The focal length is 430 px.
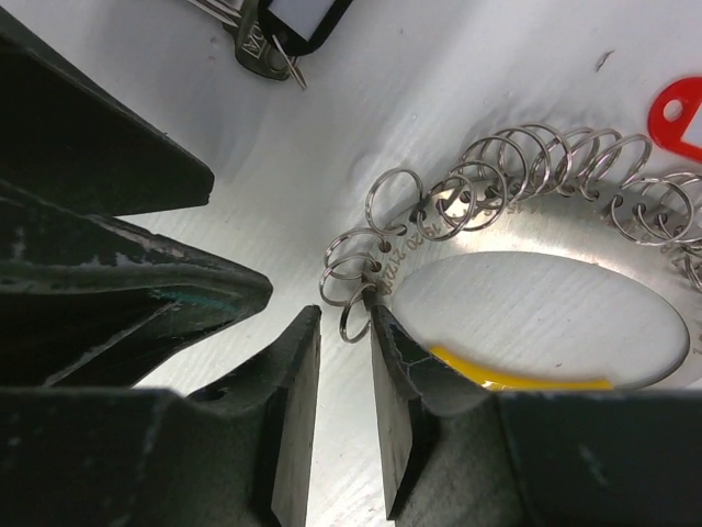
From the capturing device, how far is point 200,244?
0.16 m

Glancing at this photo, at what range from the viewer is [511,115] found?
5.25 inches

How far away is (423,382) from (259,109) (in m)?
0.10

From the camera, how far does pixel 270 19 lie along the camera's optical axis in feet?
0.41

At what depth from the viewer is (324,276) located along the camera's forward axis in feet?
0.51

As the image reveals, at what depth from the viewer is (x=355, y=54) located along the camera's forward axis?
0.13 meters

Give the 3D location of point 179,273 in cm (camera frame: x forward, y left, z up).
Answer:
(8.2, 3.3, -0.2)

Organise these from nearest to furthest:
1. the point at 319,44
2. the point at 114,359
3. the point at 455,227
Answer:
the point at 114,359, the point at 319,44, the point at 455,227

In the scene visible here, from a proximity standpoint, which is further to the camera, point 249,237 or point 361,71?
point 249,237

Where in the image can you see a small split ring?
(353,318)

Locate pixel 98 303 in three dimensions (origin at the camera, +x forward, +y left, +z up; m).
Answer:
(0.076, 0.045, -0.007)

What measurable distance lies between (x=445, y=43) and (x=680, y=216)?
0.10 metres

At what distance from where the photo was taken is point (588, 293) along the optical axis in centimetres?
15.1

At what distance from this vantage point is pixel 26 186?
0.10 meters

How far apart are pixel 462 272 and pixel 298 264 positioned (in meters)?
0.06

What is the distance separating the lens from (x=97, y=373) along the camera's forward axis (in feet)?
0.31

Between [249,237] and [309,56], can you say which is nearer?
[309,56]
